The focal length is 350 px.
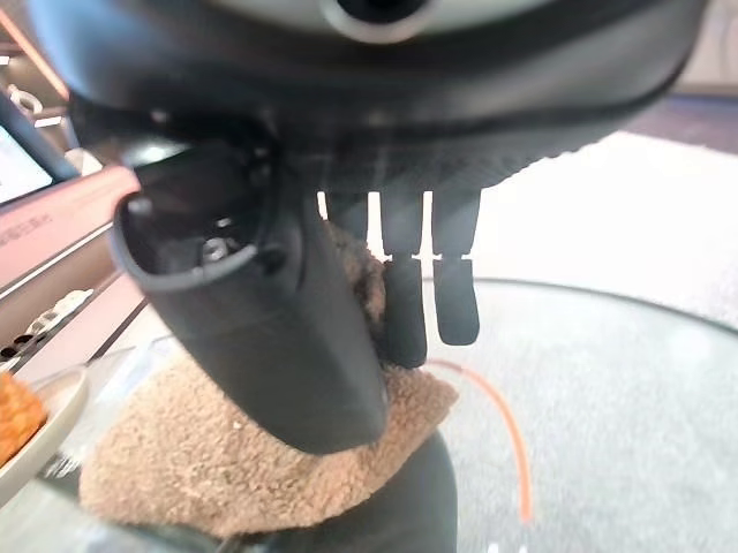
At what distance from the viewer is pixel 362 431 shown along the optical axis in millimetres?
79

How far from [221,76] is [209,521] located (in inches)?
5.98

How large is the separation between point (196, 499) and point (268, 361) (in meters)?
0.112

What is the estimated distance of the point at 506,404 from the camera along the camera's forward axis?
0.512 ft

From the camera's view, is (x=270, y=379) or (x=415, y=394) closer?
(x=270, y=379)

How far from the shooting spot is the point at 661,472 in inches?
4.57

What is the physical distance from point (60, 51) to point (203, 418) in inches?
5.22

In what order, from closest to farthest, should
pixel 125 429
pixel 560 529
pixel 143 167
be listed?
pixel 143 167
pixel 560 529
pixel 125 429

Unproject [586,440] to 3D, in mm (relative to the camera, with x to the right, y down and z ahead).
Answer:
(82, 57, 132)

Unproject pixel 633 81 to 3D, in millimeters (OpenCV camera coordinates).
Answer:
(37, -30, 49)

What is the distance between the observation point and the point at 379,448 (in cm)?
11.7

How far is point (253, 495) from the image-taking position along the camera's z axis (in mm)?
129

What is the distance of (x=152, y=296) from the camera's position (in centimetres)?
4.9

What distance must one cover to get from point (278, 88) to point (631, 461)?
156 mm

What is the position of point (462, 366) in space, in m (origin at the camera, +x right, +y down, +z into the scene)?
(0.048, 0.040, 0.180)

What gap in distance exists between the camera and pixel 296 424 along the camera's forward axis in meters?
0.072

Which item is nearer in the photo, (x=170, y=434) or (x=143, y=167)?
(x=143, y=167)

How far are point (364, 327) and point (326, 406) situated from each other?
0.060ft

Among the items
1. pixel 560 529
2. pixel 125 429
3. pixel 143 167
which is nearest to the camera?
pixel 143 167

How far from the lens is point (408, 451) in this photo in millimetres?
119

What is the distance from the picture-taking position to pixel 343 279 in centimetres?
6.5

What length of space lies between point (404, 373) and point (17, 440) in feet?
1.298

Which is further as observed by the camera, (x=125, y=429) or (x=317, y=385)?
(x=125, y=429)
